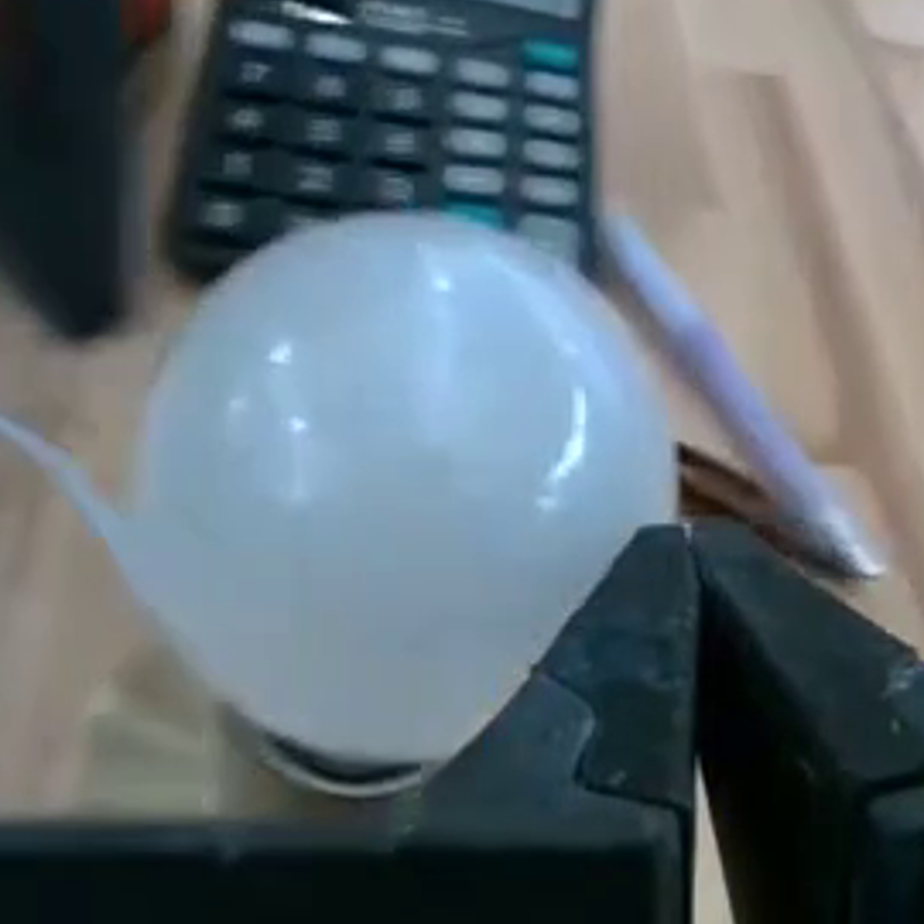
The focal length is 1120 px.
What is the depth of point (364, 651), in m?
0.119
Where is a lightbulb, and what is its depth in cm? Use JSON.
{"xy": [405, 467], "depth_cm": 11.8}
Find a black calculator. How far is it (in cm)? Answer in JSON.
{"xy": [398, 53], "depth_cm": 33.7}
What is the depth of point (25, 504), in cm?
24.6
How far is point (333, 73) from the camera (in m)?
0.327
